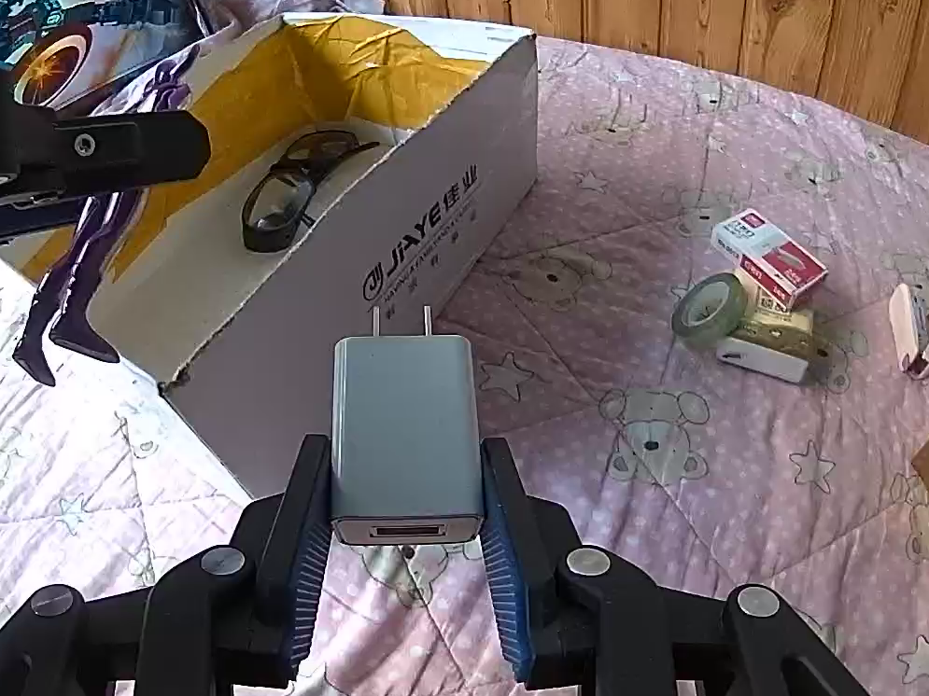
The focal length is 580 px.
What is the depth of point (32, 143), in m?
0.088
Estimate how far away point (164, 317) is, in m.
0.374
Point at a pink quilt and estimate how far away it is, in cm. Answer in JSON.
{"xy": [683, 557], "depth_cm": 21.8}
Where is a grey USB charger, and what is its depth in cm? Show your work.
Pixel: (405, 418)
Edges: (404, 335), (408, 545)
Size in the image = √((408 - 404)² + (545 - 335)²) = 210 px
Real size ≈ 4.5 cm
Distance from the camera = focal length · real size / size in the image = 580 · 4.5 / 210 = 12.4 cm
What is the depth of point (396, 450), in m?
0.111
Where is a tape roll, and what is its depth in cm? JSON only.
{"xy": [709, 307], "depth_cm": 28.5}
